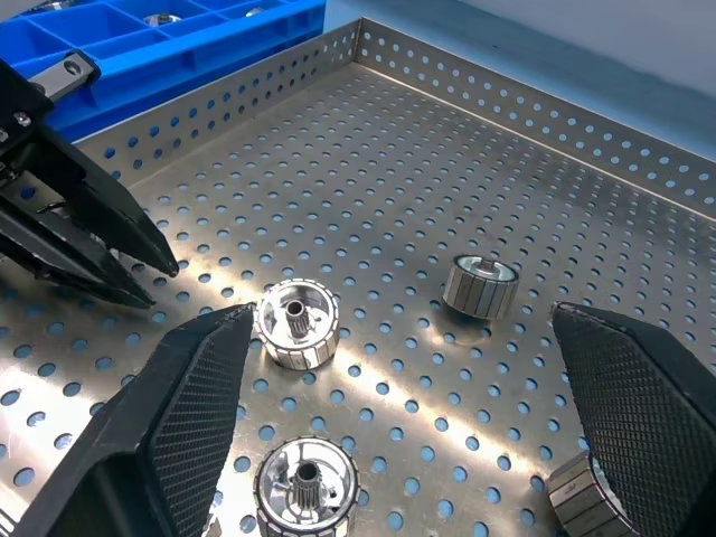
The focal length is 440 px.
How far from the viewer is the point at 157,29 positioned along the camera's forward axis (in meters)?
0.330

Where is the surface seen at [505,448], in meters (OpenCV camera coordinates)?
(0.071, 0.084, 0.203)

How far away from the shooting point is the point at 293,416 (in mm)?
196

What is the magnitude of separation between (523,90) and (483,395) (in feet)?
0.943

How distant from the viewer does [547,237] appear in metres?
0.317

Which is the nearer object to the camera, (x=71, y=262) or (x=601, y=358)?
(x=601, y=358)

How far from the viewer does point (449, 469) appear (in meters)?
0.192

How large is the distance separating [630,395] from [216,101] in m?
0.303

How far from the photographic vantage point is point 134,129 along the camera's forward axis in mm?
255

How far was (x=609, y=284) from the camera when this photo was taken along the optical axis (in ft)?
0.968

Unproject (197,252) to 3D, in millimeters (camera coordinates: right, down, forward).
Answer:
(-87, -8, 247)

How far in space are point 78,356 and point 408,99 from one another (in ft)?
1.142

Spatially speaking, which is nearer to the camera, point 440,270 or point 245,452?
point 245,452

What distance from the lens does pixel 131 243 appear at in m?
0.207

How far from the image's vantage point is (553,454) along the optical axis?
20.4 cm

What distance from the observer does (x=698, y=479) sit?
0.061 meters

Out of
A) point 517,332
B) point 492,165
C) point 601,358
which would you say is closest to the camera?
point 601,358

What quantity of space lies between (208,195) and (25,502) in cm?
18.1

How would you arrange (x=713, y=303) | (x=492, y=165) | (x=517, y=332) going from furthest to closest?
(x=492, y=165) > (x=713, y=303) > (x=517, y=332)

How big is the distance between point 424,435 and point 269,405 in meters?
0.072

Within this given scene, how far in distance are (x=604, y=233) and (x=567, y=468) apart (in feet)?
0.714

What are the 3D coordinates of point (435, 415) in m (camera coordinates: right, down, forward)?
(0.039, 0.070, 0.208)

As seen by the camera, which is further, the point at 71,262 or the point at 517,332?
the point at 517,332
